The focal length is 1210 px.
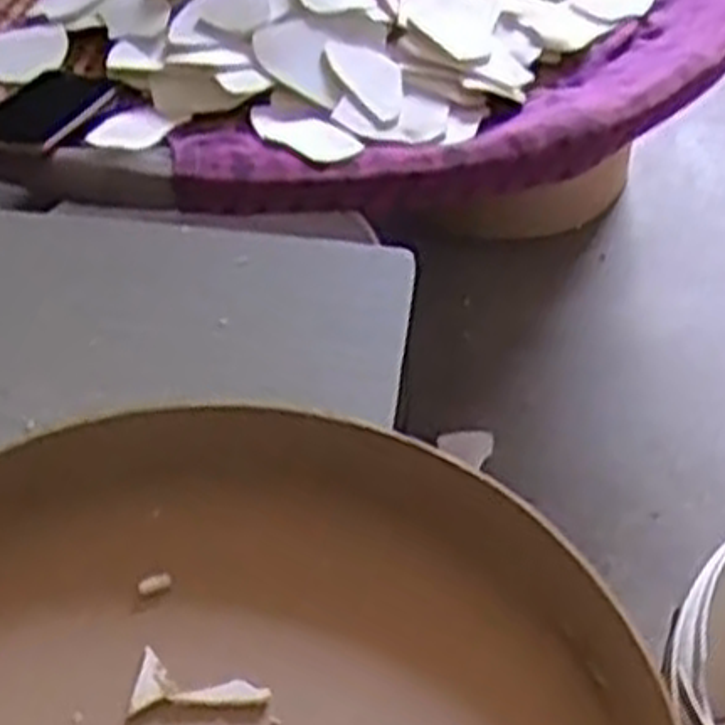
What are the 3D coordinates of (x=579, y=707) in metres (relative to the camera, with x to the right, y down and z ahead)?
(0.078, 0.125, 0.436)

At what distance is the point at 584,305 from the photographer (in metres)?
1.24

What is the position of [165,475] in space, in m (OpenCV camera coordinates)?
(-0.078, 0.045, 0.476)

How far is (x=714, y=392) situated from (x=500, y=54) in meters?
0.39

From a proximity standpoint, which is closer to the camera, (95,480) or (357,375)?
(95,480)

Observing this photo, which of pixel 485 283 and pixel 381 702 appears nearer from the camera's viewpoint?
pixel 381 702

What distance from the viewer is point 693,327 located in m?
1.24

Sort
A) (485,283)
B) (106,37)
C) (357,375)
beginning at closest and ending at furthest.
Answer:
(357,375)
(106,37)
(485,283)

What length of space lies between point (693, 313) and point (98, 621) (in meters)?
0.92

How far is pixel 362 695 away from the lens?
442 millimetres

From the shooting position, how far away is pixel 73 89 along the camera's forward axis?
1.01 m

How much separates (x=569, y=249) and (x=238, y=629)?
0.88 metres

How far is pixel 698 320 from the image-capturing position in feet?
4.07

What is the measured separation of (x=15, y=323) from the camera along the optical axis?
563 mm

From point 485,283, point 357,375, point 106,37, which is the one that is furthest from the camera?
point 485,283

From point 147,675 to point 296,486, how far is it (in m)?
0.10

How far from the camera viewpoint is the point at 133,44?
3.415ft

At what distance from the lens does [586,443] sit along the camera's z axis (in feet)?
3.67

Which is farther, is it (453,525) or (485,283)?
(485,283)

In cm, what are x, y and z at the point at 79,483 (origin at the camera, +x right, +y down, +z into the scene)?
(-11.1, 4.8, 47.0)

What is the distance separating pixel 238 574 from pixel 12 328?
180 millimetres

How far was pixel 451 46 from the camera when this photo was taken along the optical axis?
3.328 ft

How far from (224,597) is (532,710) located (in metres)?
0.12
